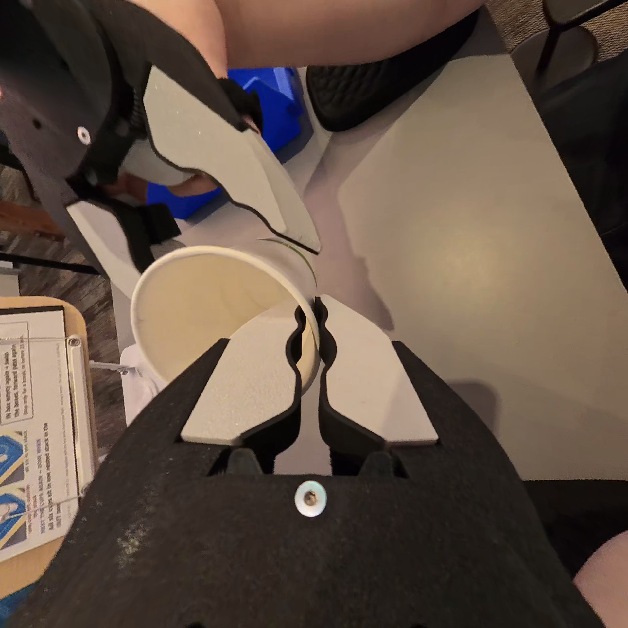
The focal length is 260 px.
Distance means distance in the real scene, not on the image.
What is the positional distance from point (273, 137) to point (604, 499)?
49.0 cm

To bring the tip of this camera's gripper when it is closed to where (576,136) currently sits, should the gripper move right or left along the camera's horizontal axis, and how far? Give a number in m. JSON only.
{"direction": "right", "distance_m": 0.318}

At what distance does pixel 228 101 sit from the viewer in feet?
0.327

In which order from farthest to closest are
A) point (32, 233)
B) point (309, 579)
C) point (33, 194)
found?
point (33, 194) > point (32, 233) > point (309, 579)

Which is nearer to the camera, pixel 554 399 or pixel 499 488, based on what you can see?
pixel 499 488

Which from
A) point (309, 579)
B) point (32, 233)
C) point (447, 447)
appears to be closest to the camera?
point (309, 579)

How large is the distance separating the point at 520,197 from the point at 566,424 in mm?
203

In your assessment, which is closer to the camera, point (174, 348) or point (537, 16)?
point (174, 348)

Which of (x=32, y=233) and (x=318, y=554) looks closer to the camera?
(x=318, y=554)

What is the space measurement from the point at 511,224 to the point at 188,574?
31.3 centimetres

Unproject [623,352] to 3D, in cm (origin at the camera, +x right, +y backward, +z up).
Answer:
(24.3, -20.7, -3.0)

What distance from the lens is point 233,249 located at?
0.105 metres

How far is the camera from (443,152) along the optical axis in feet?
0.902

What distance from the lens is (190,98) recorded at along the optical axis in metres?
0.101

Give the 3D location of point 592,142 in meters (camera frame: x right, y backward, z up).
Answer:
(0.327, -0.310, 0.202)

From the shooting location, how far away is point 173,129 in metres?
0.107

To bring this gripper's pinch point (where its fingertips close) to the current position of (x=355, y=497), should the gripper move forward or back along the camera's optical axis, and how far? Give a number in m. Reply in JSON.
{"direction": "back", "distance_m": 0.095}

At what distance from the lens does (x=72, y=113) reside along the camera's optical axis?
0.110 m

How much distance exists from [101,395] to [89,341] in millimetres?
476

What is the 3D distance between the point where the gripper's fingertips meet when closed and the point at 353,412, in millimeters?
82

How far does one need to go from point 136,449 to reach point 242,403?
2.5 cm

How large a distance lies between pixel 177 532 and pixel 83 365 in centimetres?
43.9

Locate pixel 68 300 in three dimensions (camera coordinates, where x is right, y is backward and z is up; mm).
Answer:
(-2264, -2430, 122)

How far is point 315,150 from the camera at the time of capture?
0.351m

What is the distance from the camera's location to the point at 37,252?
2.840m

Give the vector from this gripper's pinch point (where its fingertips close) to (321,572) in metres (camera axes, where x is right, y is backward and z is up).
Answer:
(0.002, 0.104, -0.048)

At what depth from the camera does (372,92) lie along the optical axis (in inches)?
11.58
